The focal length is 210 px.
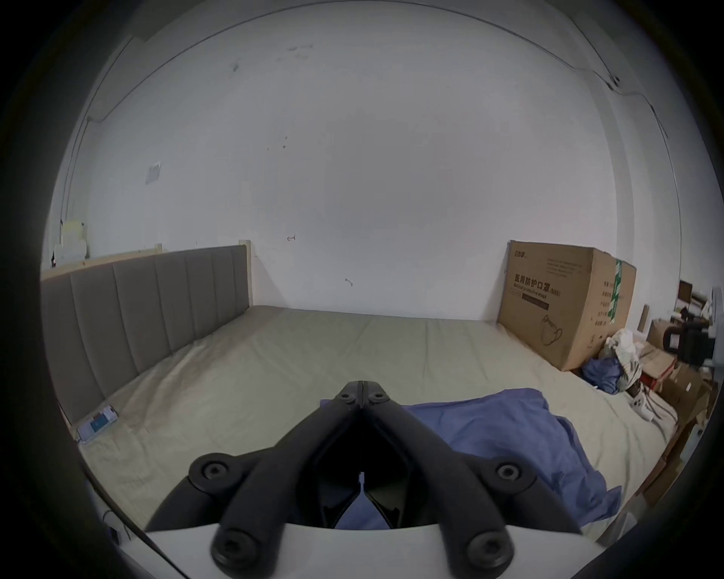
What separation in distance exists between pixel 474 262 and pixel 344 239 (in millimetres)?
744

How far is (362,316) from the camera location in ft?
3.658

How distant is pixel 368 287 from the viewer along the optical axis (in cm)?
116.3

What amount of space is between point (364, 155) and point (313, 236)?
0.525 m

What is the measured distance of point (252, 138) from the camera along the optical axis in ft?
3.228

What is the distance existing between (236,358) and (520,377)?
974 mm

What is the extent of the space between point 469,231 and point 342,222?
2.298ft

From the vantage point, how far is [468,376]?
60.7 cm

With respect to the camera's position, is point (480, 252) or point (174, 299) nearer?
point (174, 299)

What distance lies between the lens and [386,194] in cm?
104.8

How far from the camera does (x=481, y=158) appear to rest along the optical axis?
0.960 meters

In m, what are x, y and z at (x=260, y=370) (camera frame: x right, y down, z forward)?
(-0.309, 0.244, 0.572)

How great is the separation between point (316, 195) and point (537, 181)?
4.562 ft

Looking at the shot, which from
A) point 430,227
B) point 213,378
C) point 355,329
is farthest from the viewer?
point 430,227

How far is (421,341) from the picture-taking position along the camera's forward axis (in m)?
0.861

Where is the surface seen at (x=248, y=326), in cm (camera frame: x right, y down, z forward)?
(-52.2, 16.4, 88.1)

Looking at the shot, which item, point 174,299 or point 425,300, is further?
point 425,300

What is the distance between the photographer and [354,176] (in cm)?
103.2

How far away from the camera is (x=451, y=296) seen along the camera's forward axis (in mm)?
1156

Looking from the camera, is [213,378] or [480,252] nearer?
[213,378]

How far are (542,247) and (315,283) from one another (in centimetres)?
120.5

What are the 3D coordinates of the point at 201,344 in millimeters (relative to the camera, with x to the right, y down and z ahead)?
(-615, 207, 654)

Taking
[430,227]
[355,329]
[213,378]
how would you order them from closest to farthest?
1. [213,378]
2. [355,329]
3. [430,227]
